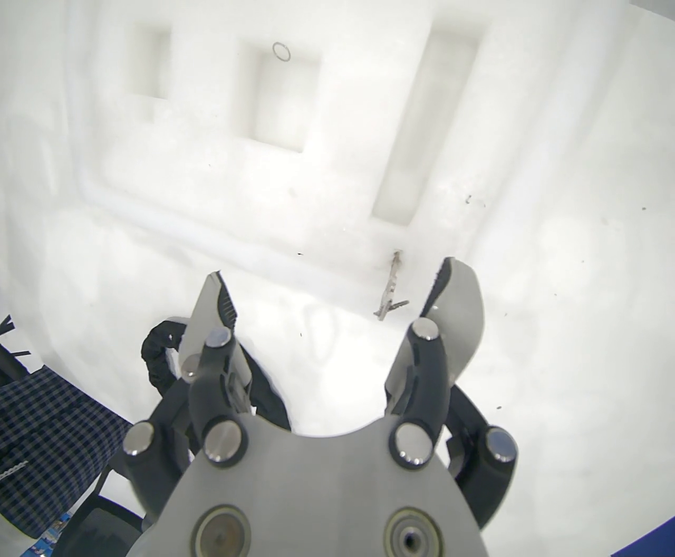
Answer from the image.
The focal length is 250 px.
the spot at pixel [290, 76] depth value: 13.2 cm.
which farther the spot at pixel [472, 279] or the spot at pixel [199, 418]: The spot at pixel [472, 279].
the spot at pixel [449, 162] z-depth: 12.1 cm.
